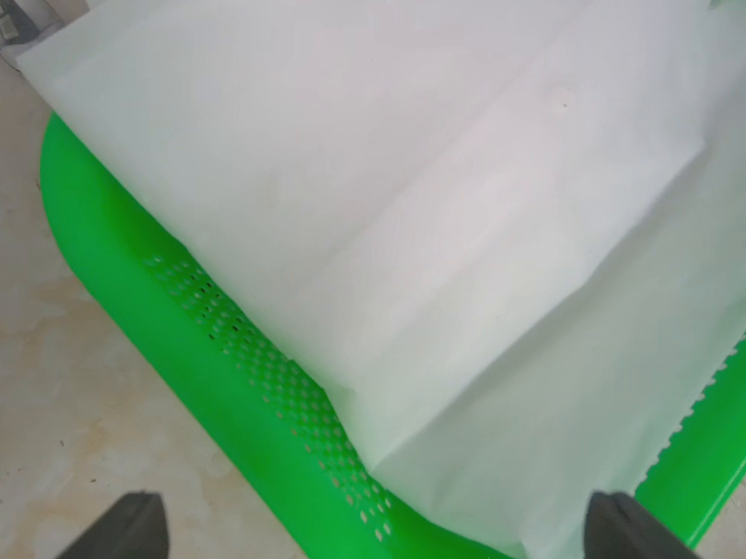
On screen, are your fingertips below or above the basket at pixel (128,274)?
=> Below
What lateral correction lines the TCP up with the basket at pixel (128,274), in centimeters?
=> 7.7 centimeters to the left
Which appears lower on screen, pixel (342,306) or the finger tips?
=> The finger tips
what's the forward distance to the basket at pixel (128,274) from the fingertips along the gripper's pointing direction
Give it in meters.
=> Approximately 0.081 meters
